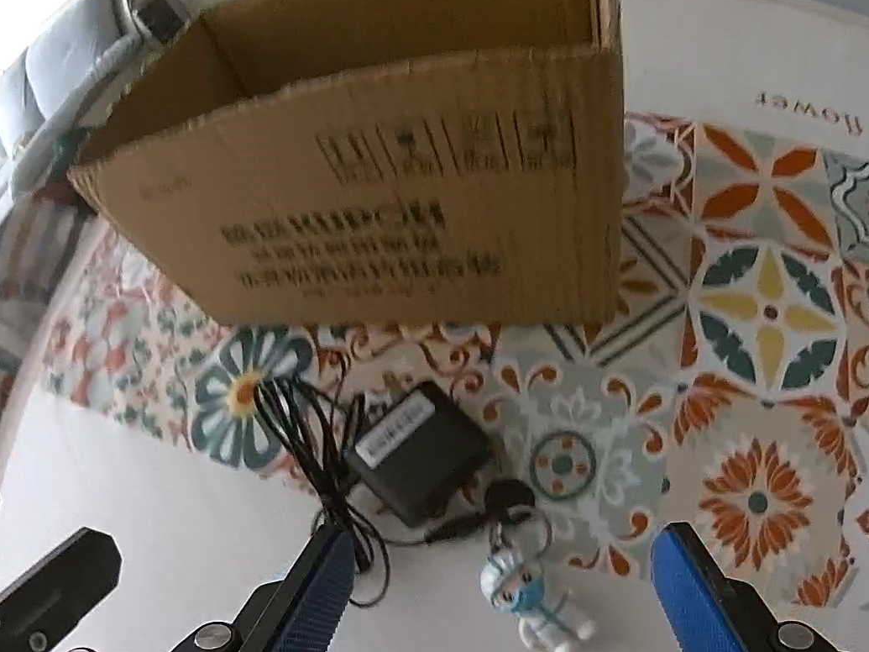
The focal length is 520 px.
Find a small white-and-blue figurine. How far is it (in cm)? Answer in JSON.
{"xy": [516, 584], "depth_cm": 19.0}
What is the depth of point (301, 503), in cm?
24.4
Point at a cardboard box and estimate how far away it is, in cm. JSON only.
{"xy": [390, 136], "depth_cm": 14.7}
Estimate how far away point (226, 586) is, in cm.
23.3
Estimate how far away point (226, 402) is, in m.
0.276
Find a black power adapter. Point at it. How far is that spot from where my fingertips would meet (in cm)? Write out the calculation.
Where the fingertips would meet: pixel (507, 541), depth: about 12.9 cm
Black power adapter: pixel (422, 451), depth: about 21.3 cm
Ahead = object depth - fingertip depth = 21.3 - 12.9 = 8.4 cm
Right of the fingertips: about -3.4 cm
Down from the fingertips: about -1.5 cm
Total distance = sqrt(ahead^2 + right^2 + down^2) = sqrt(8.4^2 + (-3.4)^2 + (-1.5)^2) = 9.2 cm
